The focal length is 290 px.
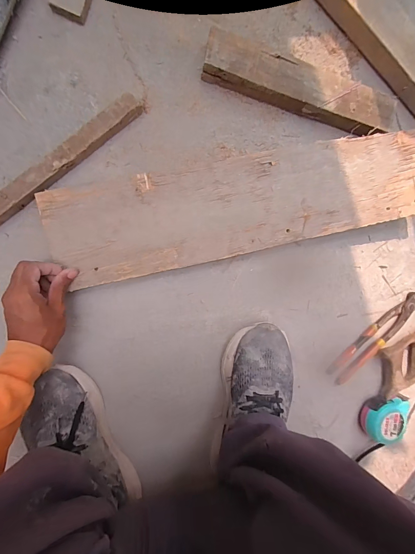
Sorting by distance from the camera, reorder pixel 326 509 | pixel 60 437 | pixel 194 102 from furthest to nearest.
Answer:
pixel 194 102 > pixel 60 437 > pixel 326 509

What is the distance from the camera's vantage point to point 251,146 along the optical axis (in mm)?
463

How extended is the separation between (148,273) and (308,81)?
37.6 cm

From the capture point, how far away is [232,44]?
0.401m

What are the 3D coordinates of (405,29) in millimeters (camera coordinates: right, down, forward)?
(306, -383, 442)

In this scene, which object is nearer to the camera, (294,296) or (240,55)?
(240,55)

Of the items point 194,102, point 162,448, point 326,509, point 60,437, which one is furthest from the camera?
point 162,448

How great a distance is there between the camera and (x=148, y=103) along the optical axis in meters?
0.429

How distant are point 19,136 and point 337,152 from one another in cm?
47.7

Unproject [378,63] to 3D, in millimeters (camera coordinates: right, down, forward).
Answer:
(282, -350, 469)

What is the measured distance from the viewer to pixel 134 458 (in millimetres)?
486

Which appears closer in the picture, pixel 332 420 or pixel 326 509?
pixel 326 509

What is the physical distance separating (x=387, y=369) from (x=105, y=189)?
0.565 m

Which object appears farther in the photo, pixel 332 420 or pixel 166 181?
pixel 332 420

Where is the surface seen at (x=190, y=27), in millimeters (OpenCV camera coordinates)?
(-26, -372, 426)

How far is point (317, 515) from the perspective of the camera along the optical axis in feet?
0.672

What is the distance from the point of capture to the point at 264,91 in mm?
427

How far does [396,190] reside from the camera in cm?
46.1

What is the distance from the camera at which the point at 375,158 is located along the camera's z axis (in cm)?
45.3

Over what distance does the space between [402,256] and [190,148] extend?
1.383ft

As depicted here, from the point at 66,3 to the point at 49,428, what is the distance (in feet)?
1.908

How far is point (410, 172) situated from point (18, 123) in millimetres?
600

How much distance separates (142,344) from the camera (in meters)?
0.474
